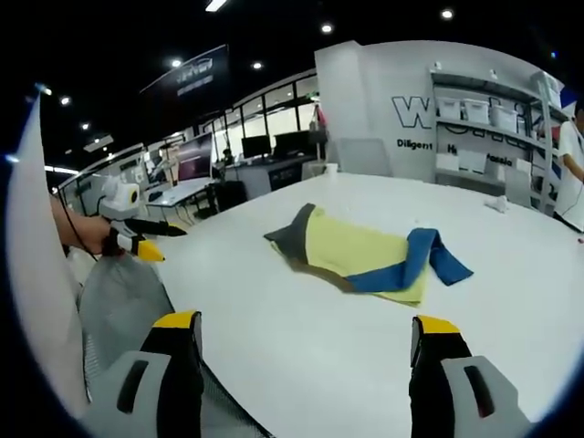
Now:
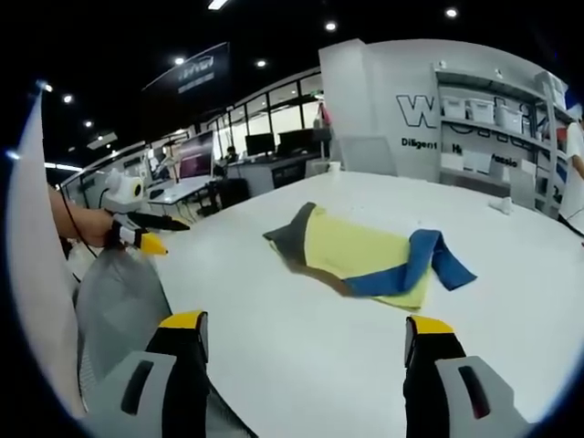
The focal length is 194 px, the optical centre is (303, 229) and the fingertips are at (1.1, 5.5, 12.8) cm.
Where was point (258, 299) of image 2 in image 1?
[261, 298]
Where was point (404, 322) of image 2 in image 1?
[411, 322]
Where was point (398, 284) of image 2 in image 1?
[398, 281]
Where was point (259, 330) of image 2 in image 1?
[263, 328]
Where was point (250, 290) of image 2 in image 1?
[253, 289]
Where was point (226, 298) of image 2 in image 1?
[227, 298]
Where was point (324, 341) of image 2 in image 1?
[328, 337]
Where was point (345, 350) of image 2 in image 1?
[349, 345]
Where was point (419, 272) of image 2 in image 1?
[417, 269]
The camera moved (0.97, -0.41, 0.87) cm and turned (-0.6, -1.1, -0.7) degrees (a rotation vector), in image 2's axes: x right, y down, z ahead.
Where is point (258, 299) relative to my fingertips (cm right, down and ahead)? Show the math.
Match in image 1: (261, 298)
Lens distortion: small
Corrected for the turn = (261, 298) rotated by (0.6, 1.1, 0.7) degrees = (264, 295)
Disparity in x = 264 − 258 = 6 px, too small to triangulate
Depth by eye ≈ 31.9 cm
Right of the camera ≈ -7.8 cm
Down from the camera ≈ 12.4 cm
Offset = (right, down, depth) − fingertips = (-7.8, 12.4, 31.9) − (1.1, 5.5, 12.8) = (-8.9, 6.9, 19.1) cm
Would closing now pinch that exact spot? no
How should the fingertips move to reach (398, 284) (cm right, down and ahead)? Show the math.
Match in image 1: (398, 281)
Lens distortion: too large to triangulate
Depth by eye ≈ 30.0 cm
Right of the camera ≈ 16.7 cm
Down from the camera ≈ 9.7 cm
Offset = (right, down, depth) − fingertips = (16.7, 9.7, 30.0) − (1.1, 5.5, 12.8) = (15.6, 4.2, 17.2) cm
Would closing now pinch that exact spot? no
